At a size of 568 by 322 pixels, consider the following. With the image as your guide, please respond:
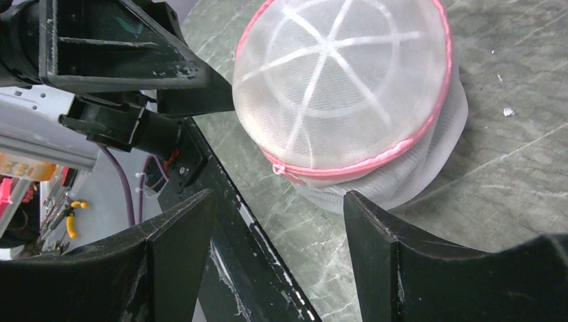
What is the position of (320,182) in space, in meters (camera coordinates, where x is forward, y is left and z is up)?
(0.200, -0.025, -0.015)

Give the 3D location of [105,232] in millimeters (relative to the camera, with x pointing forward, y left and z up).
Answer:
(569, 340, -135)

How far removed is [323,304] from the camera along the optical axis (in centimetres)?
25.9

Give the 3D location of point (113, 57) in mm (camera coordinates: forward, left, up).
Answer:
(173, 99, 60)

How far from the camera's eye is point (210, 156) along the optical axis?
1.401 ft

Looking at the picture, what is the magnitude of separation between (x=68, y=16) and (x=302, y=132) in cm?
14.9

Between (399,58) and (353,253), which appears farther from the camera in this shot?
(399,58)

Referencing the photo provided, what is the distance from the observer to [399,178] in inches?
7.58

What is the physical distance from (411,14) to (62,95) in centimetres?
40.6

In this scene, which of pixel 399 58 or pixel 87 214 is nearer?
pixel 399 58

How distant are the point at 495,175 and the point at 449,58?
0.091 meters

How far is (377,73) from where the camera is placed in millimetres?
181

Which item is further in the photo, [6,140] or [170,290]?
[6,140]

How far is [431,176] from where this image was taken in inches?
8.03

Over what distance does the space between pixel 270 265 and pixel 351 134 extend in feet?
0.600

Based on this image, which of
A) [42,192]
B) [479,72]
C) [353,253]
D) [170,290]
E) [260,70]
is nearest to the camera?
[170,290]

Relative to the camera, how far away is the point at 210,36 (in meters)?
0.541

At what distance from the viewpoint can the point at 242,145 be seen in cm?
39.2

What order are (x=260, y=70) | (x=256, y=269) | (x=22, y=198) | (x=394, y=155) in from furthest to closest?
(x=22, y=198)
(x=256, y=269)
(x=260, y=70)
(x=394, y=155)

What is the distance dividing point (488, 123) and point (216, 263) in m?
0.304

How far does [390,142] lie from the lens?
18.1 centimetres

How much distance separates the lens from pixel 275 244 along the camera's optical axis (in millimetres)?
312

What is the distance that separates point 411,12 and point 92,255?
8.02 inches
